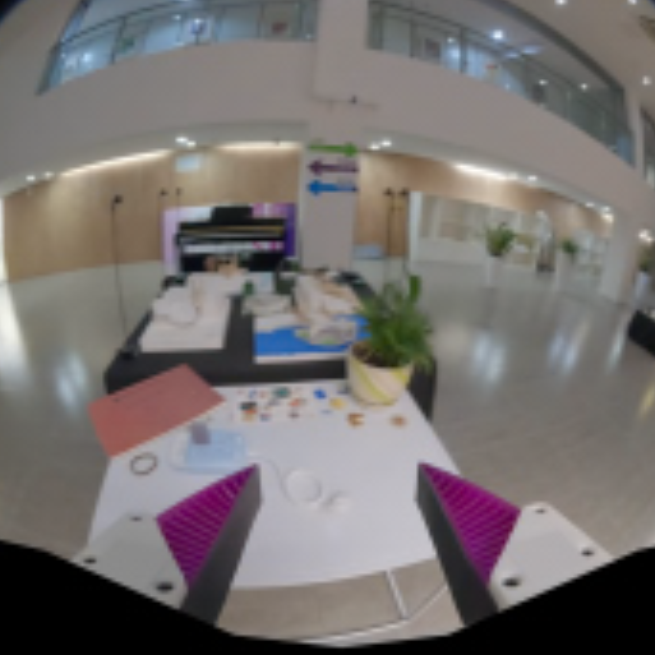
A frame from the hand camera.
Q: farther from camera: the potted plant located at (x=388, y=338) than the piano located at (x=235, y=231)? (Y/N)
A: N
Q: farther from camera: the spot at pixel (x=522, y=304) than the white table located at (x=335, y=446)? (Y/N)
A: Y
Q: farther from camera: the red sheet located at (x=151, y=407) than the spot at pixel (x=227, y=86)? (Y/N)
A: N
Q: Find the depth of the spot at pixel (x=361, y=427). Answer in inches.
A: 33.0 inches
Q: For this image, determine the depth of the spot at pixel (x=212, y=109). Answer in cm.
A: 295.1 centimetres
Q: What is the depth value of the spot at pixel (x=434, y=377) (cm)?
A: 124.9 centimetres
